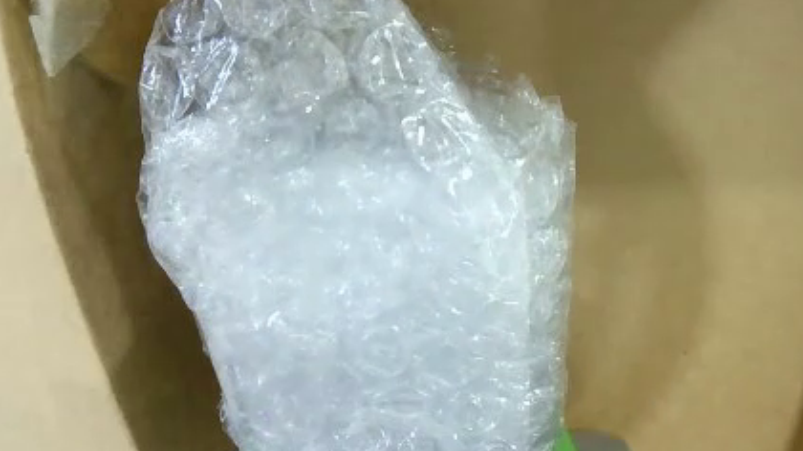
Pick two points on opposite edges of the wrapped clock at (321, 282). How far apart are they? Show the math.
Real size ≈ 5.8 cm
Opposite edges: (171, 280), (570, 287)
Apparent size = √((570 − 171)² + (287 − 280)²) = 399 px
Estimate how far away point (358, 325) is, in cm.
9.3
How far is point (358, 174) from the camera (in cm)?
8.5
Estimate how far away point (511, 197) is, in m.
0.087
